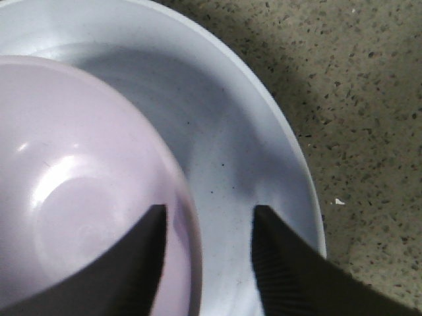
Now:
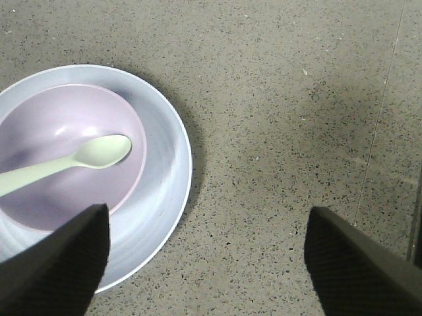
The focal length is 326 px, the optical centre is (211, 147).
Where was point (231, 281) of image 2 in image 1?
out of view
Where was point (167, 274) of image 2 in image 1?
out of view
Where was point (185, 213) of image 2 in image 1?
out of view
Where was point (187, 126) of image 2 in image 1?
[310, 145]
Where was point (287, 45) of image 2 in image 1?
out of view
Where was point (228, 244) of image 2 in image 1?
out of view
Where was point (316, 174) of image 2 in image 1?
out of view
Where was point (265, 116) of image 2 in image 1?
out of view
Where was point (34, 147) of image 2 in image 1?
out of view
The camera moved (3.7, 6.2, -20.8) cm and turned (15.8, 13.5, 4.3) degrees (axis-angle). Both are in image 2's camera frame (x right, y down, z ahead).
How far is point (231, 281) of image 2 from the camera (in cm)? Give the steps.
In image 1: out of view, so can't triangulate
Estimated depth ~ 30.2 cm
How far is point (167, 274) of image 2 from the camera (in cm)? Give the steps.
In image 1: out of view, so can't triangulate
Estimated depth ~ 30.4 cm
